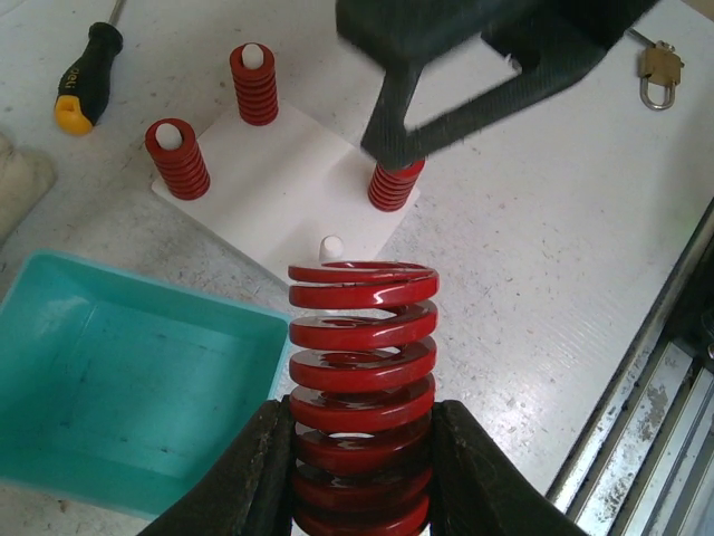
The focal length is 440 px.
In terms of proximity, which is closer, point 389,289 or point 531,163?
point 389,289

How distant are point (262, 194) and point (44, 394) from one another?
0.185 m

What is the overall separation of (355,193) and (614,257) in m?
0.219

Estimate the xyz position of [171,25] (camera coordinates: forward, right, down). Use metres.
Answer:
(0.370, -0.166, -0.213)

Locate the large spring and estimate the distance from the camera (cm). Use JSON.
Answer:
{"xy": [360, 370], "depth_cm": 8.2}

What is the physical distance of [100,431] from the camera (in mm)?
264

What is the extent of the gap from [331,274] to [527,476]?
27.2 centimetres

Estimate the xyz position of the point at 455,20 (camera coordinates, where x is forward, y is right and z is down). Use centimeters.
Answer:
(9.7, 2.1, -5.7)

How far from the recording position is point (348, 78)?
14.85 inches

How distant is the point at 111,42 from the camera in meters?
0.336

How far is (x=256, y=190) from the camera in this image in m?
0.317

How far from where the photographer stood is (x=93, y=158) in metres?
0.323

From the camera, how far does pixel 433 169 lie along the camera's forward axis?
1.176 ft

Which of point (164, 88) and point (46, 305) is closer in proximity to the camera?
point (46, 305)

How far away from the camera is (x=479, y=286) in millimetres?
331

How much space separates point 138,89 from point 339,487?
1.212 ft

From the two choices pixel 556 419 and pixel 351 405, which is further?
pixel 556 419

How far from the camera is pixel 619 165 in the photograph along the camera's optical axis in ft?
1.268
